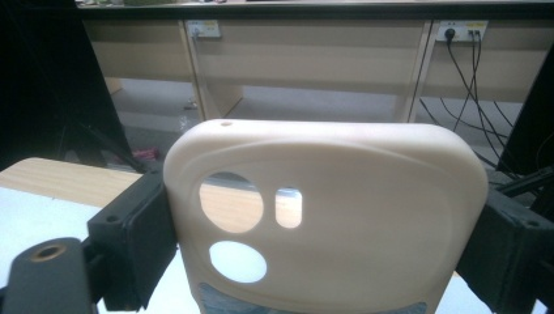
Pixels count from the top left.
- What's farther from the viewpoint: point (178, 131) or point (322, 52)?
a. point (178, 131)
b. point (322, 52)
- a
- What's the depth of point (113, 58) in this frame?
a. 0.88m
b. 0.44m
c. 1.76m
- c
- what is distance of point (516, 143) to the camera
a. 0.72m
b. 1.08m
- b
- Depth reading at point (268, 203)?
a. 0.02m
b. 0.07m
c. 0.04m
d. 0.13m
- b
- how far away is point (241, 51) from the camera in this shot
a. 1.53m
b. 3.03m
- a
